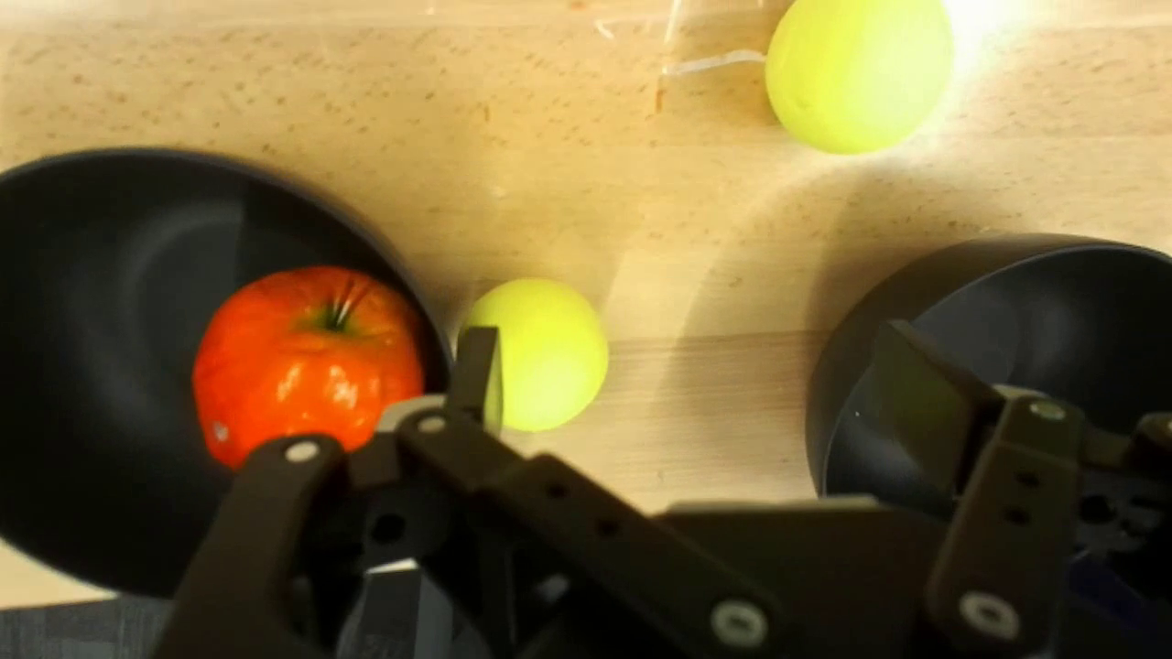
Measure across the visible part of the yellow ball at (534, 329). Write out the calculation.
True size ≈ 5.7 cm
Edges: (515, 280), (570, 419)
Size in the image = √((570 − 515)² + (419 − 280)²) = 149 px
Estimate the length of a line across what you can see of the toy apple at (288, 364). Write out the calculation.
True size ≈ 7.3 cm
Edges: (192, 380), (415, 345)
Size in the image = √((415 − 192)² + (380 − 345)²) = 226 px
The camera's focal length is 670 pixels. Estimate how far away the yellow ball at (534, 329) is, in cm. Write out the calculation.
Depth = focal length × true size / size in the image = 670 × 5.7 / 149 = 25.6 cm
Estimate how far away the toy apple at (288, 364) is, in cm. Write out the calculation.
Depth = focal length × true size / size in the image = 670 × 7.3 / 226 = 21.6 cm
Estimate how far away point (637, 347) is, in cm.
30.6
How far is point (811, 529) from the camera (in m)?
0.089
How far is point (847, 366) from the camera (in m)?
0.263
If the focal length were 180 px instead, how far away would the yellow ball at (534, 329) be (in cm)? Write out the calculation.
Depth = focal length × true size / size in the image = 180 × 5.7 / 149 = 6.9 cm
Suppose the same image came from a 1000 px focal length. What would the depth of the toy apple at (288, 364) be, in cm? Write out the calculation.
Depth = focal length × true size / size in the image = 1000 × 7.3 / 226 = 32.3 cm
